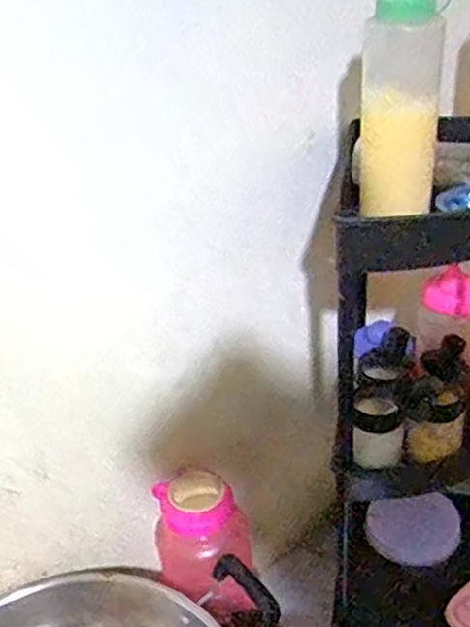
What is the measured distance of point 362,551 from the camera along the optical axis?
0.80m

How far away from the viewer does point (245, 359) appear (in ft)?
2.50

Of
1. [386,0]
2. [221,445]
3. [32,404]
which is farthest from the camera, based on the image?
[221,445]

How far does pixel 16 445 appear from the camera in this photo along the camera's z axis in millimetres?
630

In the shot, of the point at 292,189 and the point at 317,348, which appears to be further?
the point at 317,348

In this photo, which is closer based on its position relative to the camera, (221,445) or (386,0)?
(386,0)

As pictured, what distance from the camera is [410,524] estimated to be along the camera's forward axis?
2.627 feet

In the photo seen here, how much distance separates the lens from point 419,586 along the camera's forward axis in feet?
2.60

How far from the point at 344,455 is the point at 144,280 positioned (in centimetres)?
25.8

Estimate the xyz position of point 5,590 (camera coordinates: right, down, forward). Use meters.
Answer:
(-0.224, 0.271, 0.675)

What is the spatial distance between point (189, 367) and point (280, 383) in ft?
0.43

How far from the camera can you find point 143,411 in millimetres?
718

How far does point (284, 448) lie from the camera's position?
846 millimetres

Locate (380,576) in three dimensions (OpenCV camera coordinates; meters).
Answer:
(0.170, 0.308, 0.798)

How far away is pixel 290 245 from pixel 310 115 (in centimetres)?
12.7

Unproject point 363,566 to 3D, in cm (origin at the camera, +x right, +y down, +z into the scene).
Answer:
(15.1, 29.7, 80.2)

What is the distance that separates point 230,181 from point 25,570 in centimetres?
42.8

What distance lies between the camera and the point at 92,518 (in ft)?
2.37

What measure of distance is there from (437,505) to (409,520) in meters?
0.04

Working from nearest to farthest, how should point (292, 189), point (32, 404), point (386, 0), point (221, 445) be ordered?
point (386, 0)
point (32, 404)
point (292, 189)
point (221, 445)

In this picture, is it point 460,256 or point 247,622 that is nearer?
point 460,256

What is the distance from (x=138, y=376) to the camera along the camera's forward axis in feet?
2.29

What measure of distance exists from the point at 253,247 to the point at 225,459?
0.25 m
